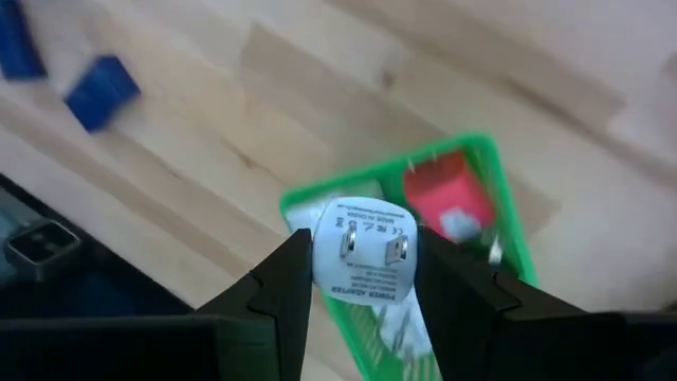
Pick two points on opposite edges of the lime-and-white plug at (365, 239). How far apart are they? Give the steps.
Real size ~ 3.0 cm
Opposite edges: (361, 304), (368, 197)
Size in pixels = sqrt((368 - 361)**2 + (304 - 197)**2) = 107 px
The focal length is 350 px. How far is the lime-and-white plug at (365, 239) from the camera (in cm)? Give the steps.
Distance = focal length * real size / size in pixels = 350 * 3.0 / 107 = 9.8 cm
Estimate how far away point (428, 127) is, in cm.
20.6
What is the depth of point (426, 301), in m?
0.090
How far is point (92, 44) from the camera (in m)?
0.265
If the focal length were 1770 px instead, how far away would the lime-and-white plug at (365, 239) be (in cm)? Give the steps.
Distance = focal length * real size / size in pixels = 1770 * 3.0 / 107 = 49.6 cm
